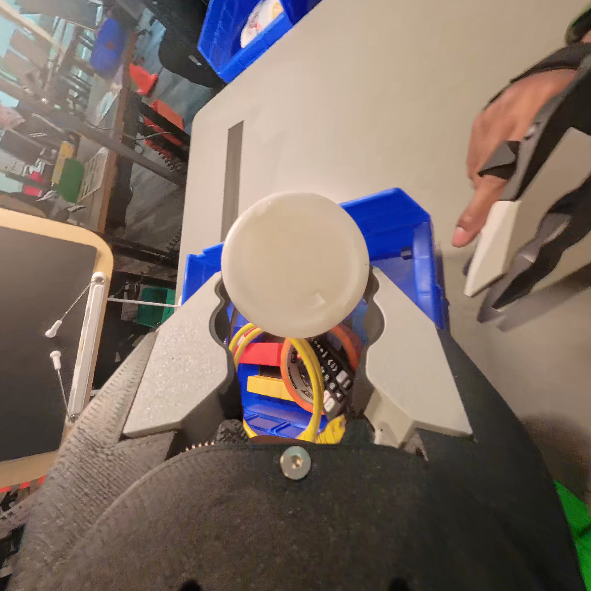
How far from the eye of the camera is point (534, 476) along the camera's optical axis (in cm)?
5.2

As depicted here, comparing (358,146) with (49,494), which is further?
(358,146)

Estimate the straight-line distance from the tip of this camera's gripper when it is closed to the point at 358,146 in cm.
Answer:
26.7

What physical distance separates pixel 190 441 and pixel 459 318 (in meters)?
0.251

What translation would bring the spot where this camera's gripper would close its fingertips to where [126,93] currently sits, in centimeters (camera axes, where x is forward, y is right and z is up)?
(146.1, -109.9, 129.9)

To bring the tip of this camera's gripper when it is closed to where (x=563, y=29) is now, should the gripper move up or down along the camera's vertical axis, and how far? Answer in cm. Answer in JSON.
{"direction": "up", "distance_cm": 22.5}

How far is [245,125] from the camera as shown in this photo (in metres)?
0.488

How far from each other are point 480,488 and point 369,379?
0.030 m

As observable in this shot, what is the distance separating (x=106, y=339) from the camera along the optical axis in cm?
137.3

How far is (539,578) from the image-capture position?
40mm

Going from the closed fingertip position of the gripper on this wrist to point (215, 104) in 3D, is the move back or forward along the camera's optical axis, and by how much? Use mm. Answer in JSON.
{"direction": "forward", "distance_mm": 414}

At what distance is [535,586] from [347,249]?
0.102 meters

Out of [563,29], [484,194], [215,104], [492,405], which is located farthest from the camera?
[215,104]

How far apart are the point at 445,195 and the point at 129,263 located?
2.619 metres

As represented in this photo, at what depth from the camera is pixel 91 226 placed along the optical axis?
1389 millimetres

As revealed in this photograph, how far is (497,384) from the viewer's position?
21.2cm

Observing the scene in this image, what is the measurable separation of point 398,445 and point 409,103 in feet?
1.221

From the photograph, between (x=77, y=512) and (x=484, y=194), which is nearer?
(x=77, y=512)

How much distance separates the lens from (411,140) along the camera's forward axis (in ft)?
0.950

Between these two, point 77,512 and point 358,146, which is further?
point 358,146

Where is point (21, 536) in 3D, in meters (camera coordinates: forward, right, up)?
(2.643, -2.919, -2.574)

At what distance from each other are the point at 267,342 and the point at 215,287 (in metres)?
0.258

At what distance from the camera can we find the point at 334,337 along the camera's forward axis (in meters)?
0.267

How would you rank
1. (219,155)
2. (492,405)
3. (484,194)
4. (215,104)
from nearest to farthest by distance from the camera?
(492,405), (484,194), (219,155), (215,104)

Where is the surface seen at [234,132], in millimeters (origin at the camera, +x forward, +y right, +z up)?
(505, -124, 333)

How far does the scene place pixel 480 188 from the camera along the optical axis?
0.173 m

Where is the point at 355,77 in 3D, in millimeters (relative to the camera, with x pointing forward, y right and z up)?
(351, 85, 308)
